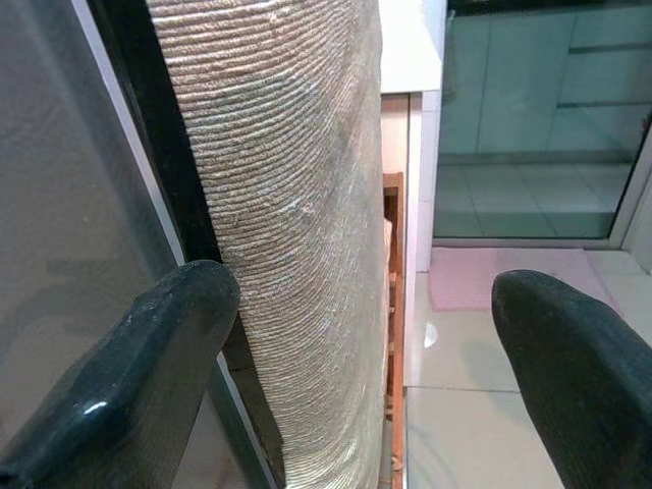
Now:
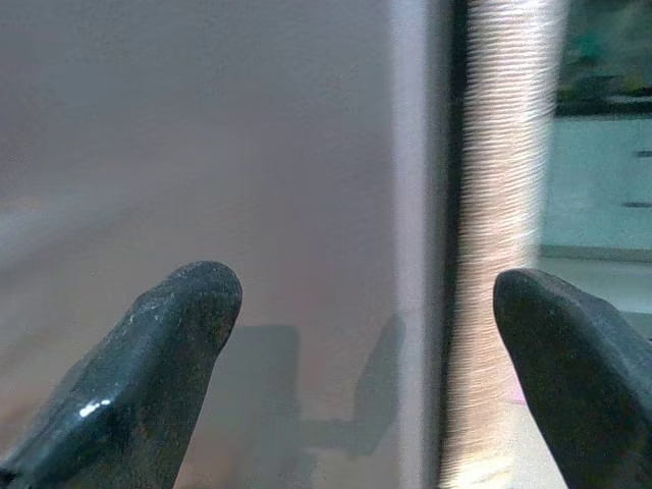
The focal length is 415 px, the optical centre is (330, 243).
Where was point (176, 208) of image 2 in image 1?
out of view
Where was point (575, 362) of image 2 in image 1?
on the gripper
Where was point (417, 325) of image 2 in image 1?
hidden
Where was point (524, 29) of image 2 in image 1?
out of view
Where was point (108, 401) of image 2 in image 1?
on the gripper
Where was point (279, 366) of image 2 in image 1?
hidden
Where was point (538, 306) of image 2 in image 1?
on the gripper
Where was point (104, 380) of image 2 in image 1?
on the gripper
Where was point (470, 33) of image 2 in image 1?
out of view
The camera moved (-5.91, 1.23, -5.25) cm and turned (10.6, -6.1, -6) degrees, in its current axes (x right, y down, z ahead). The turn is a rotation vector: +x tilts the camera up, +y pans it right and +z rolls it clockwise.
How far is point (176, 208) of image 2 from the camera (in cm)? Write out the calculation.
Same point in image 1: out of view, so can't triangulate
Depth ≈ 17.5 cm
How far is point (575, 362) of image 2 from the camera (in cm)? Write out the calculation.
Same point in image 1: it moves with the camera, so can't triangulate
Depth ≈ 7.0 cm
